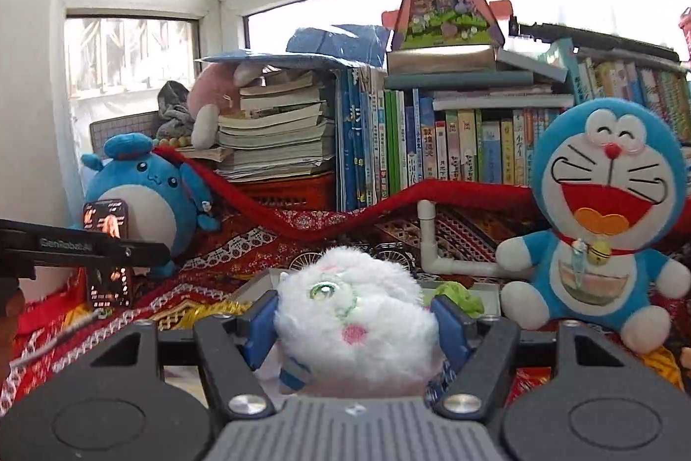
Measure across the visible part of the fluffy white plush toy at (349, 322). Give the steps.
Real span ≈ 5.5 cm
Edges: (274, 322), (436, 322)
Span in pixels = 436 - 274 = 162 px
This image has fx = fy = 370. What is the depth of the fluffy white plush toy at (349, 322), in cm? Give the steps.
Distance = focal length * real span / span in pixels = 370 * 5.5 / 162 = 12.6 cm
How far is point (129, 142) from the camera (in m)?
0.495
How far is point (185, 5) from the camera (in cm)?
70.3
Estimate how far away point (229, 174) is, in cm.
57.6
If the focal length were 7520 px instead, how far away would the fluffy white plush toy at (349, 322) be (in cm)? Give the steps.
Distance = focal length * real span / span in pixels = 7520 * 5.5 / 162 = 255.3 cm
